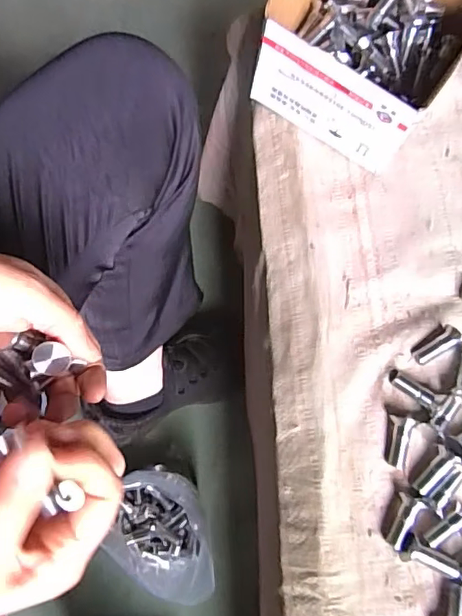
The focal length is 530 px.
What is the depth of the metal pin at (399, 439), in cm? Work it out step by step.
Edge pixels: (406, 416), (390, 465)
True size: about 3.6 cm
Apparent size = sqrt((406 - 390)^2 + (465 - 416)^2) = 52 px
Depth = focal length * true size / apparent size = 530 * 3.6 / 52 = 36.7 cm
